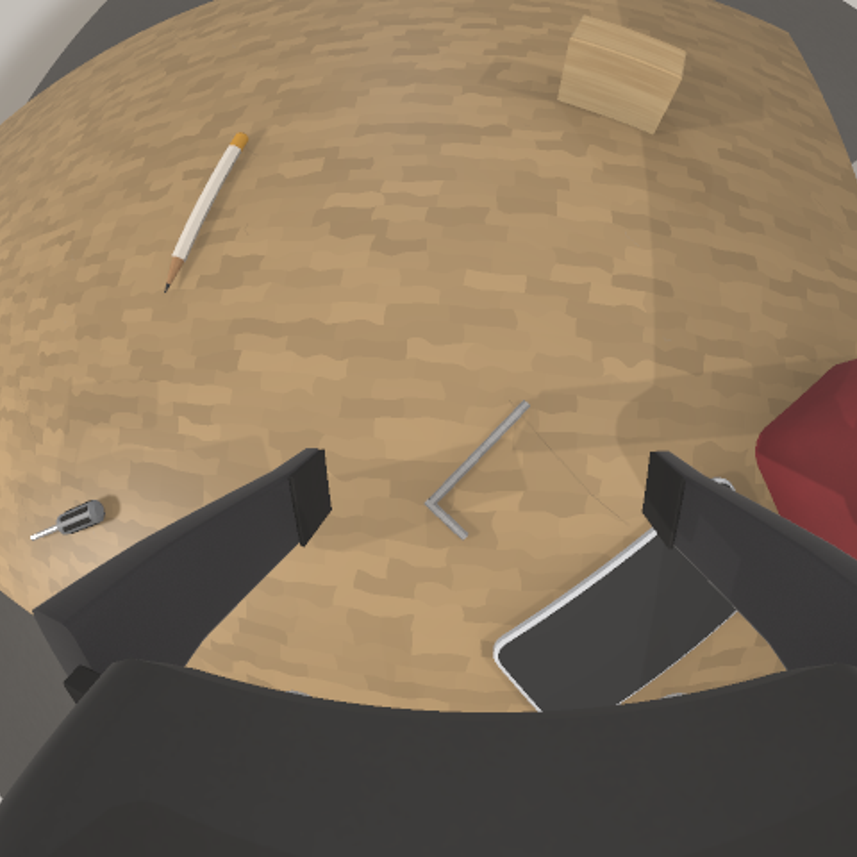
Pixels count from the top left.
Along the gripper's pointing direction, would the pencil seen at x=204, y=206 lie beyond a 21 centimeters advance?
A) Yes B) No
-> B) No
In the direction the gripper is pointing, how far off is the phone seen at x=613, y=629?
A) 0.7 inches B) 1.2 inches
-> A) 0.7 inches
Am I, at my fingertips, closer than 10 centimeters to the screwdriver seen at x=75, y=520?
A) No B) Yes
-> A) No
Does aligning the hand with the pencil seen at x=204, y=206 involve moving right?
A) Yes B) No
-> B) No
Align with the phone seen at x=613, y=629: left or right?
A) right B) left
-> A) right
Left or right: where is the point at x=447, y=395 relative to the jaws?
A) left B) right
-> A) left
